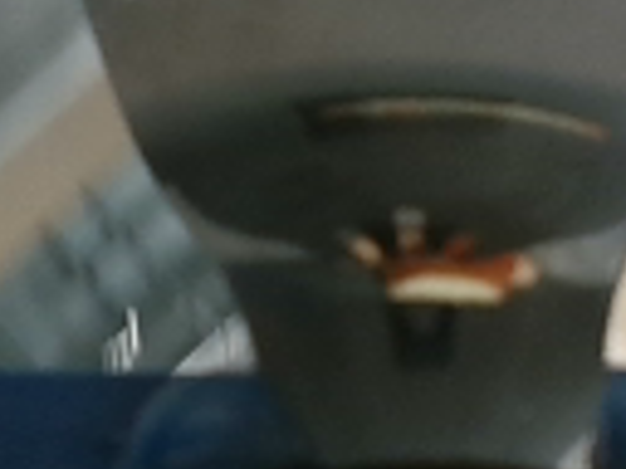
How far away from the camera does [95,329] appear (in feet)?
0.95

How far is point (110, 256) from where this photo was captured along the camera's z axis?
29.1 cm

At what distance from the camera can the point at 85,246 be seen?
11.44 inches

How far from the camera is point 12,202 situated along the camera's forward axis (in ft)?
0.58

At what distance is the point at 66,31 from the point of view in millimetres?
172
